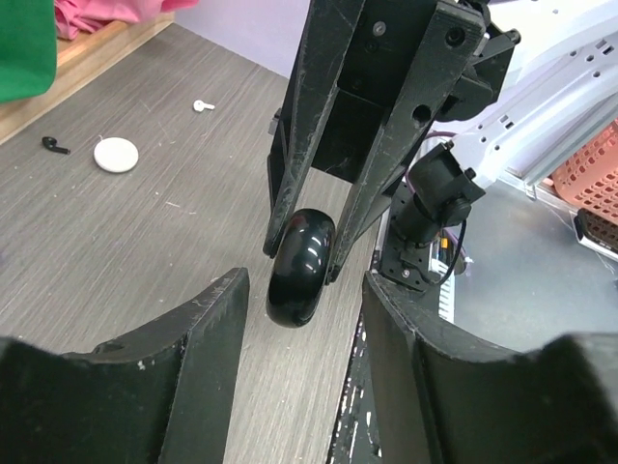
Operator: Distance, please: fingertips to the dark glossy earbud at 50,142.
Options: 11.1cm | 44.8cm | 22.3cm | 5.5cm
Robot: 44.8cm
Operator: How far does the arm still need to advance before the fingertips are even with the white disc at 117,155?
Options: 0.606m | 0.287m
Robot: 0.287m
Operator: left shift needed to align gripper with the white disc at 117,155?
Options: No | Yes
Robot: Yes
